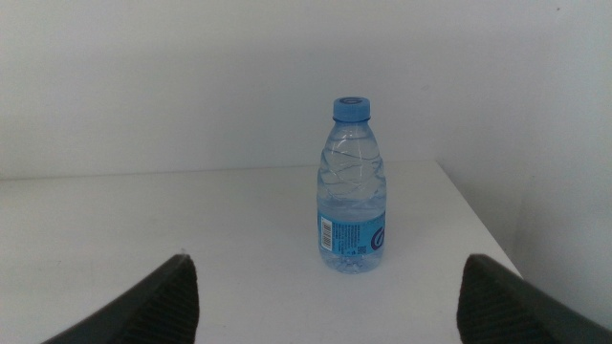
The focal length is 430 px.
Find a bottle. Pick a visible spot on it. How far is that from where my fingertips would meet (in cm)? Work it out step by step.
Where the fingertips would meet: at (329, 286), depth: about 11.9 cm
Bottle: at (351, 190), depth: about 39.1 cm
Ahead = object depth - fingertip depth = 39.1 - 11.9 = 27.2 cm
Right of the fingertips: about 3.5 cm
Down from the fingertips: about -1.4 cm
Distance = sqrt(ahead^2 + right^2 + down^2) = sqrt(27.2^2 + 3.5^2 + (-1.4)^2) = 27.5 cm
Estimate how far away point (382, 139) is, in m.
0.644
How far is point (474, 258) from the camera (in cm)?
11.2
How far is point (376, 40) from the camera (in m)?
0.578
